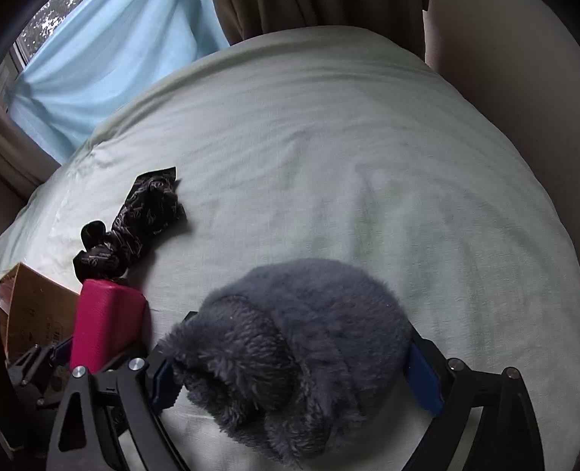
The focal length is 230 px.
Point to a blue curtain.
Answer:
(116, 58)

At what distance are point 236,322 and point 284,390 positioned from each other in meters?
0.024

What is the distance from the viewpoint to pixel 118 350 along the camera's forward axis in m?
0.113

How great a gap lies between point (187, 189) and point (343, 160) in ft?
0.477

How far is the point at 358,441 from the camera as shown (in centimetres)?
7.8

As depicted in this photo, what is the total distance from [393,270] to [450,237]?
0.046 m

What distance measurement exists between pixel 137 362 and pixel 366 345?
0.282 feet

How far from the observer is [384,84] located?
22.9 centimetres

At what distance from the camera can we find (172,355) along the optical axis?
2.74 inches

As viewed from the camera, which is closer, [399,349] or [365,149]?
[399,349]

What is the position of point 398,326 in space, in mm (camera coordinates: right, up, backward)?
(40, -33, -74)

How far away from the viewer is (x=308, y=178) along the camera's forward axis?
0.568ft

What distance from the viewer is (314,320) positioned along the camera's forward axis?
0.207 feet

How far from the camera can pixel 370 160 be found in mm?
168

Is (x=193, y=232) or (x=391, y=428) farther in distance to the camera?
(x=193, y=232)

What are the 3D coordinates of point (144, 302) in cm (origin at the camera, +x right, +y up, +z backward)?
(-11.4, -5.1, -15.1)

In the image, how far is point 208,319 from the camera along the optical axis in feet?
0.219

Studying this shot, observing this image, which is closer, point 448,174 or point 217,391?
point 217,391
